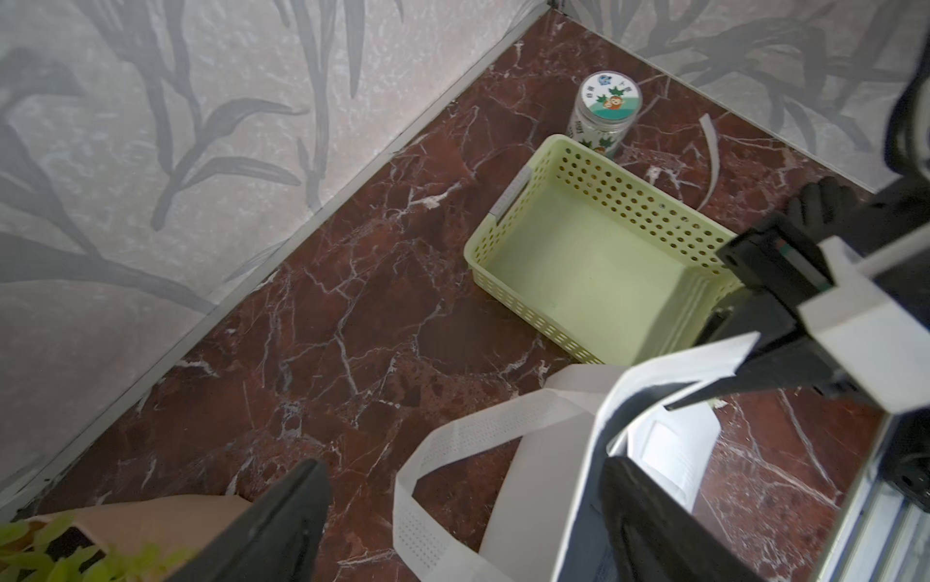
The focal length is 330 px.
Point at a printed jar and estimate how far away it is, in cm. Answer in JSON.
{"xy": [608, 100], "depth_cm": 43.8}
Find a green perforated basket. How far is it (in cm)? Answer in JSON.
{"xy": [589, 251], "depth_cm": 46.2}
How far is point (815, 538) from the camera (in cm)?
35.4
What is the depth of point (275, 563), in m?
0.07
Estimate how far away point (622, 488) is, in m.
0.08
